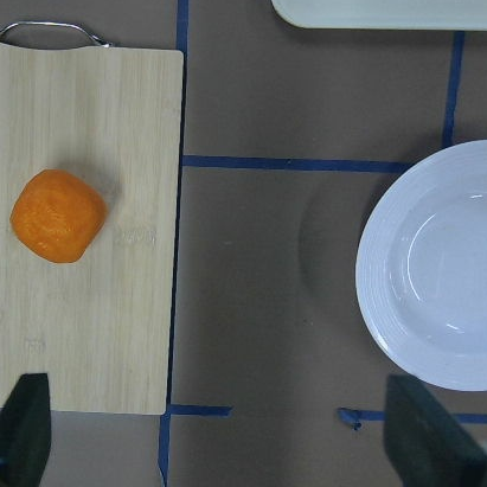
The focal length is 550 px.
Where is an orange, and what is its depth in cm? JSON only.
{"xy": [59, 213], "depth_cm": 42.9}
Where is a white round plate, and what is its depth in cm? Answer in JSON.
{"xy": [449, 279], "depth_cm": 50.4}
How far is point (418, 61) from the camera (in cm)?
47.9
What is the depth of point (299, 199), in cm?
49.7
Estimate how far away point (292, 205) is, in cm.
49.8
